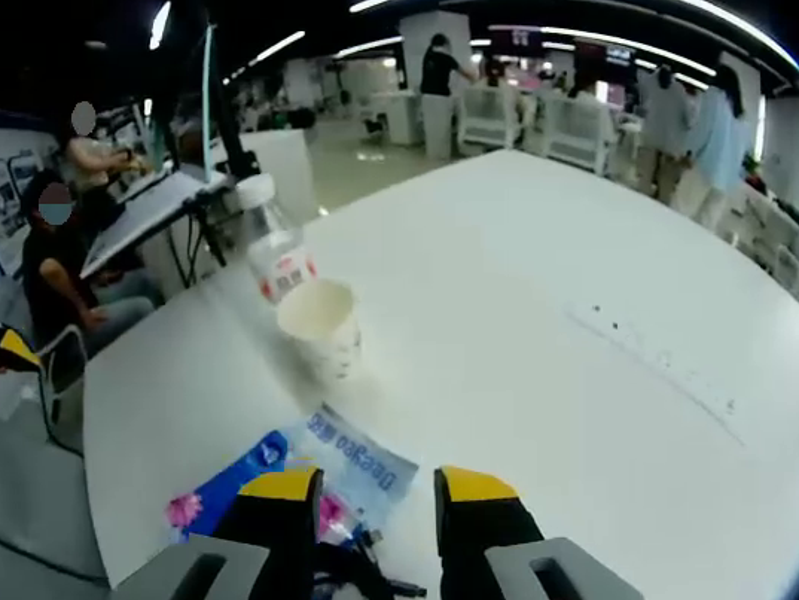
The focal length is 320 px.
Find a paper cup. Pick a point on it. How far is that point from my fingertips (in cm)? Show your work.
Where the fingertips would meet: at (394, 448), depth ≈ 12.8 cm
Paper cup: at (317, 311), depth ≈ 26.4 cm
Ahead = object depth - fingertip depth = 26.4 - 12.8 = 13.6 cm
Right of the fingertips ≈ -5.4 cm
Down from the fingertips ≈ -6.2 cm
Total distance = √(ahead² + right² + down²) = √(13.6² + (-5.4)² + (-6.2)²) = 15.9 cm
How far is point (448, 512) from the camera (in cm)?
7.4
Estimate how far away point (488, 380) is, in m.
0.282
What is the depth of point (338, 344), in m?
0.253
